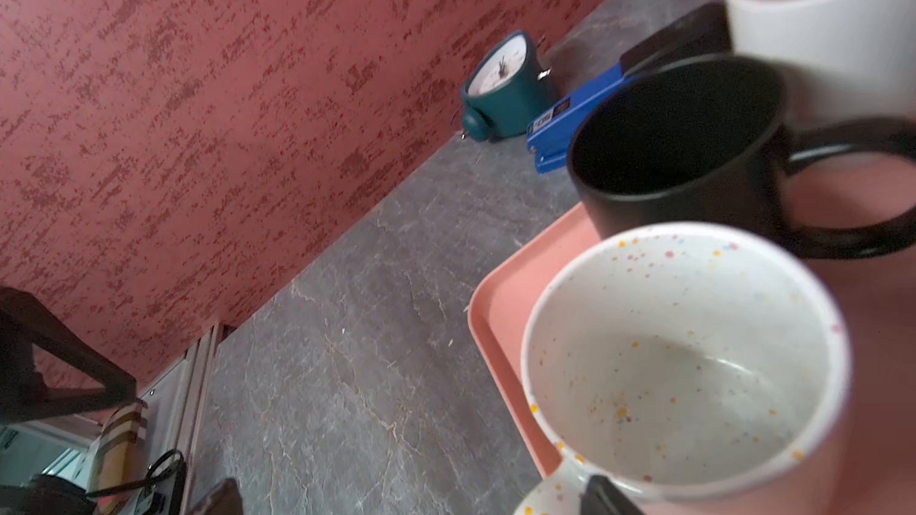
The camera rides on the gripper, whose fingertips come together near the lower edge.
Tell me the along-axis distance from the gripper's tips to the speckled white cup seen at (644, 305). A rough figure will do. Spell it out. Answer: nine centimetres
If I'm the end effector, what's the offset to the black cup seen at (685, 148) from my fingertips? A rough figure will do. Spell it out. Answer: right fifteen centimetres, then up four centimetres, then forward sixteen centimetres
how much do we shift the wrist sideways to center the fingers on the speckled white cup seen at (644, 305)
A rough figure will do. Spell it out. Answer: right ten centimetres
